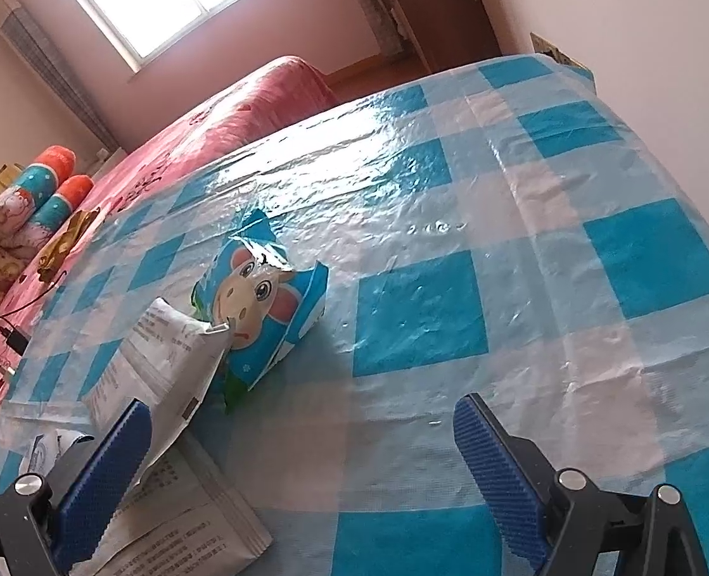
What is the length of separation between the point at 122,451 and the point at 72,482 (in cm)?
2.1

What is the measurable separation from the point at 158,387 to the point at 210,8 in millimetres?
2846

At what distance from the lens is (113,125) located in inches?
98.91

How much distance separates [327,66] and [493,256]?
2.566 metres

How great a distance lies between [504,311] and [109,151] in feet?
10.589

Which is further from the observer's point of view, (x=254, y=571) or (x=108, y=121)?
(x=108, y=121)

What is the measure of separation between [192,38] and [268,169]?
8.488ft

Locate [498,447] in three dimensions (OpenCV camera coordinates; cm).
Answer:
(3.6, 3.8, 8.5)

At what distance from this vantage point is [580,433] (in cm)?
10.6

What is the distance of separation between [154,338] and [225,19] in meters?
2.665

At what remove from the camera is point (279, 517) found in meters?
0.128

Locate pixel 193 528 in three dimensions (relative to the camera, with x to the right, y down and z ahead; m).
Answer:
(-0.061, 0.097, 0.125)

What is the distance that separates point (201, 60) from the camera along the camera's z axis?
2.222m

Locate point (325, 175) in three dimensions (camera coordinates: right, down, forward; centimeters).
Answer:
(-2.0, -8.3, 28.0)

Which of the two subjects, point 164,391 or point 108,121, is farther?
point 108,121

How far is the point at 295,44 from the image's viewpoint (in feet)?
7.111

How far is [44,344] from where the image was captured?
330 millimetres

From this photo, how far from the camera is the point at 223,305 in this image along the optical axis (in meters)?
0.182

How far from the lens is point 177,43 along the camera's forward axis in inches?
83.45

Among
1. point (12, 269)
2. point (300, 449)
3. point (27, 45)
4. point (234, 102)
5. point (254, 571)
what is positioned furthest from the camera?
point (27, 45)

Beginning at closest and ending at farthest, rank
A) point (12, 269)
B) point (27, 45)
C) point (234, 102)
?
point (234, 102)
point (12, 269)
point (27, 45)

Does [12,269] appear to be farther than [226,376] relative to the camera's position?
Yes

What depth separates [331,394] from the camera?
0.158 m
